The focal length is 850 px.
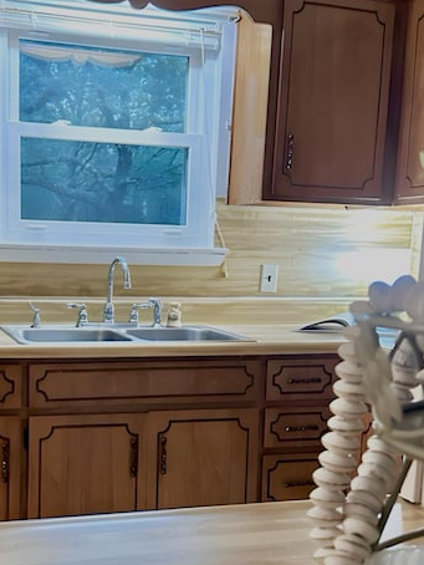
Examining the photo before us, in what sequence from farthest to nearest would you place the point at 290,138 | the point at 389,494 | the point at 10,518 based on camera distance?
the point at 290,138
the point at 10,518
the point at 389,494

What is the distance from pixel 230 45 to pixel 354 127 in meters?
0.64

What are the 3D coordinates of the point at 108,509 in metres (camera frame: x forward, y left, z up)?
(2.79, 0.35, -0.76)

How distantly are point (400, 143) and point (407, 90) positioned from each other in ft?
0.66

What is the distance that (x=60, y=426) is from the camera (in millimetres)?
2714

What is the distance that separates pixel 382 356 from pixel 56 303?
290 cm

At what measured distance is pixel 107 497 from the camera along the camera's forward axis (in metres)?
2.78

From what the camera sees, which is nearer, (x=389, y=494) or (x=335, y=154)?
(x=389, y=494)

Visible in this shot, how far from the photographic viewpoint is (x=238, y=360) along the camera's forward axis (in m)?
2.94

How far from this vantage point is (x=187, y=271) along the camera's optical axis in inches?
141

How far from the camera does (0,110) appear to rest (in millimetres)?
3368

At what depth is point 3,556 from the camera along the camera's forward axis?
93cm

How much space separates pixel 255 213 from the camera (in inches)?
144

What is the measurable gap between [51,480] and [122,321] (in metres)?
0.86

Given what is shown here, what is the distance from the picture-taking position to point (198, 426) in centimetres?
290

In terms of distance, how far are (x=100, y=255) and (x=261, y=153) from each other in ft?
2.45

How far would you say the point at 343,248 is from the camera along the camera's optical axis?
381 centimetres

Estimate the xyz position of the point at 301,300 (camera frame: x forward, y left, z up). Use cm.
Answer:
(368, -38, -8)

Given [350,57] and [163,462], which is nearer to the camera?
[163,462]

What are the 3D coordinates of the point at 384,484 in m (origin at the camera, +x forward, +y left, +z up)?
(0.57, -0.12, -0.14)

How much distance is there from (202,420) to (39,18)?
5.56 feet

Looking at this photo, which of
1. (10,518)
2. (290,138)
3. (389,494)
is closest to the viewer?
(389,494)

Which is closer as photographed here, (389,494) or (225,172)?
(389,494)
